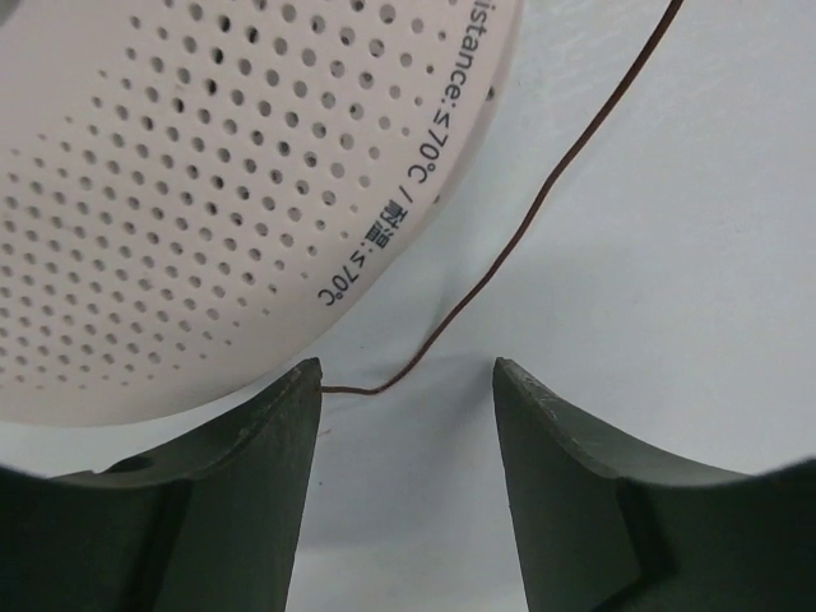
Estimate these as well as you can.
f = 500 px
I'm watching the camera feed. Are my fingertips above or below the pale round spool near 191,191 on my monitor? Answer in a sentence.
The fingertips appear below the pale round spool near 191,191 in the picture.
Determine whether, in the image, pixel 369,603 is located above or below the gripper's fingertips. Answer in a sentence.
In the image, pixel 369,603 is below the gripper's fingertips.
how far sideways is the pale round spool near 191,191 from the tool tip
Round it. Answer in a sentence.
The left/right gap between the gripper fingers and the pale round spool near 191,191 measures 3 cm left.
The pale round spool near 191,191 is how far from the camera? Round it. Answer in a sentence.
The distance between the lens and the pale round spool near 191,191 is 8 cm.
